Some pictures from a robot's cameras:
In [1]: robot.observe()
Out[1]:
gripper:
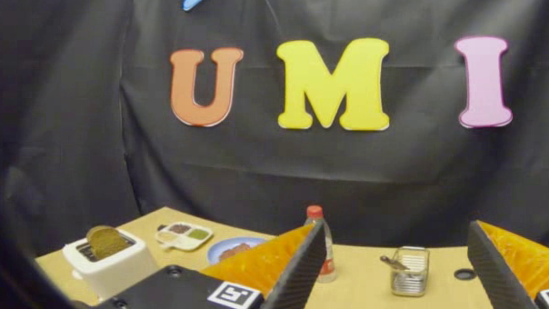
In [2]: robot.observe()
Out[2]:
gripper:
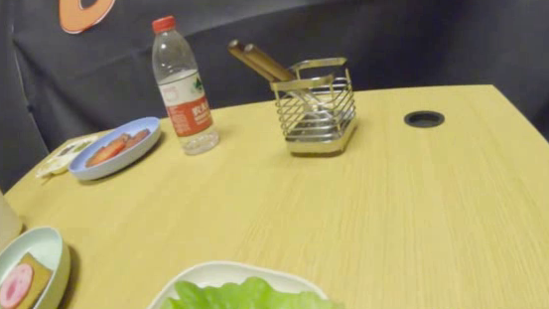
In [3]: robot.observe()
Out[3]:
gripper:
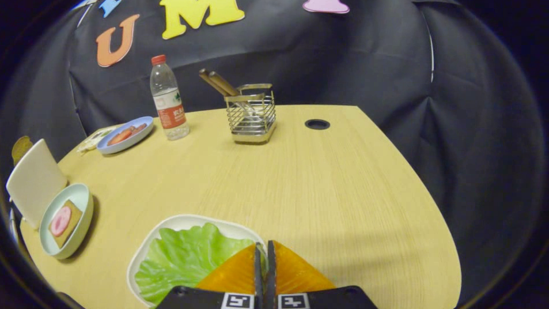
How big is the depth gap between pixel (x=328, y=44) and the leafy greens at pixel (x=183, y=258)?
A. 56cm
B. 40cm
B. 40cm
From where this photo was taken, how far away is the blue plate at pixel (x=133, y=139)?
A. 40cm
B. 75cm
A. 40cm
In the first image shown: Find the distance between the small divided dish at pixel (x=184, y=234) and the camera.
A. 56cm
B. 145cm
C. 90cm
C. 90cm
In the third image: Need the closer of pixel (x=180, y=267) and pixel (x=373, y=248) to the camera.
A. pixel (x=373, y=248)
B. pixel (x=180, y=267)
B. pixel (x=180, y=267)
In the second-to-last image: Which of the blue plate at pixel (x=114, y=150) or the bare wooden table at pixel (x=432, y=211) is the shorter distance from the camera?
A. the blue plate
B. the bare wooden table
B. the bare wooden table
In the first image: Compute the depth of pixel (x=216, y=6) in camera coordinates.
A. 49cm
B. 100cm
B. 100cm
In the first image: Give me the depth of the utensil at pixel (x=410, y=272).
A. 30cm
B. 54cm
B. 54cm
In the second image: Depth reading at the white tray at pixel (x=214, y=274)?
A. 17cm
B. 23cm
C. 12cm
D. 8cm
B. 23cm
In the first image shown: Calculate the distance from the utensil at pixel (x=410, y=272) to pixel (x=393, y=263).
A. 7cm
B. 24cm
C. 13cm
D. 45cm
A. 7cm
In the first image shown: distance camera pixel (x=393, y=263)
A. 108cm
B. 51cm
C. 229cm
B. 51cm
